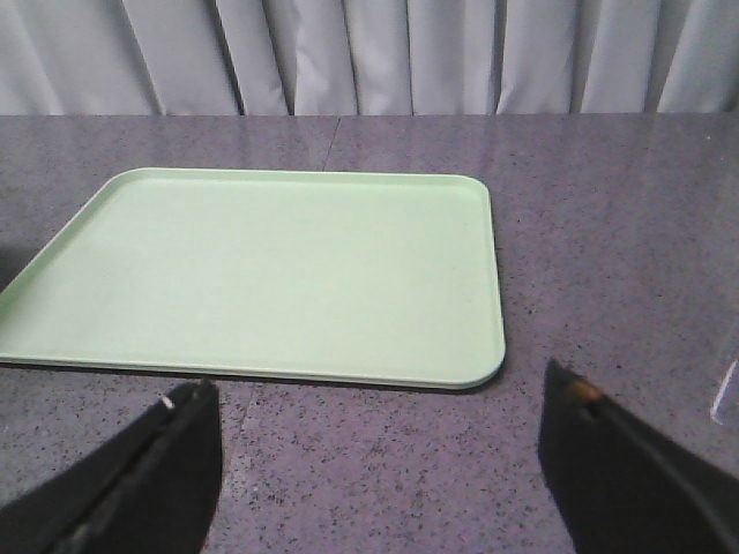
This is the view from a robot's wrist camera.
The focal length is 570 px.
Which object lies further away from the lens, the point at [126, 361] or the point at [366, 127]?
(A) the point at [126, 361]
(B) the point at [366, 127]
B

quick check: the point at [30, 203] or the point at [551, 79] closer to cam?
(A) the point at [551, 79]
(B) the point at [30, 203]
B

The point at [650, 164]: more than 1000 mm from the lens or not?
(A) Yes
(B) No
B

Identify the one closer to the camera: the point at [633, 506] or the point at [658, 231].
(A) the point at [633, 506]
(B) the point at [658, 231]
A

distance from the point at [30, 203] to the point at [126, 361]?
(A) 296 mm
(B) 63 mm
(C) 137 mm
A

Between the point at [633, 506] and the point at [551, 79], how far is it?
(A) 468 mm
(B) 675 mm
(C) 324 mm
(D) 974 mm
B

